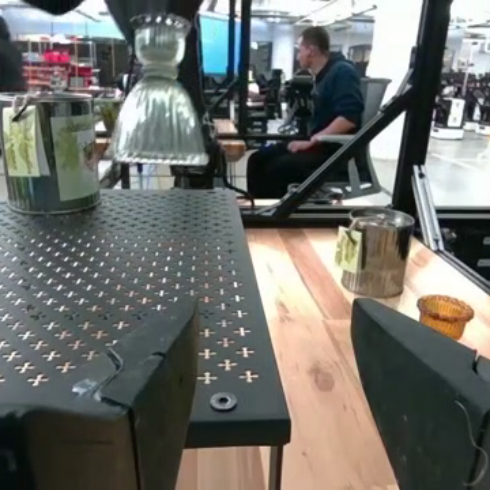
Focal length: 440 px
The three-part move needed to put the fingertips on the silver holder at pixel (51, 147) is 15.9 cm left, 1.2 cm up and 25.8 cm forward.
